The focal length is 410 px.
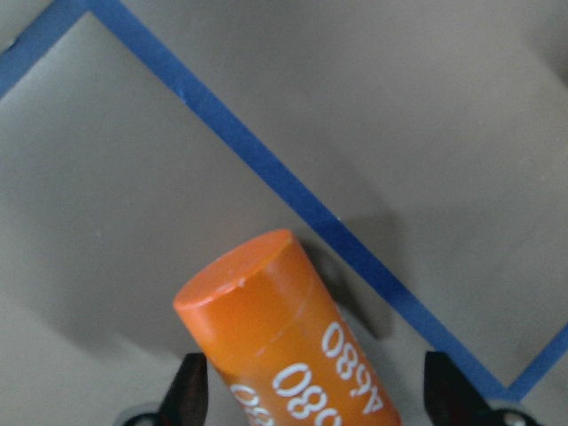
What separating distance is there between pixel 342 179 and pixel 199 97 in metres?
0.063

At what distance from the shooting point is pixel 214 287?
0.121 metres

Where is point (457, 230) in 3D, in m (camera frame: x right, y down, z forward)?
(0.072, 0.007, 0.173)

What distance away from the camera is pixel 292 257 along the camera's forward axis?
0.128 m

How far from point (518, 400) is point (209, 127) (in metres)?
0.183

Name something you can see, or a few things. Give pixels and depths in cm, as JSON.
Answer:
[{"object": "orange cylinder", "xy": [284, 354], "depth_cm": 12.1}]

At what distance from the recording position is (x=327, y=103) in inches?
6.27

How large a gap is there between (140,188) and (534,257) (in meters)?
0.168

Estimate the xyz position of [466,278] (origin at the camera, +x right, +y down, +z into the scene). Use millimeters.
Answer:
(77, 28, 176)

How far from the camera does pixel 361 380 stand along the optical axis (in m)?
0.132

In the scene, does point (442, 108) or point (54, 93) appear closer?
point (54, 93)

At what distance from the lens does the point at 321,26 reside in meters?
0.156

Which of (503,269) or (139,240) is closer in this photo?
(139,240)

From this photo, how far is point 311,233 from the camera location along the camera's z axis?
0.164 meters

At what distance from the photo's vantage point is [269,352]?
12.0 centimetres

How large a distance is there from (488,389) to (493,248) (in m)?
0.064

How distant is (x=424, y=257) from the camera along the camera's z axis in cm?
17.2
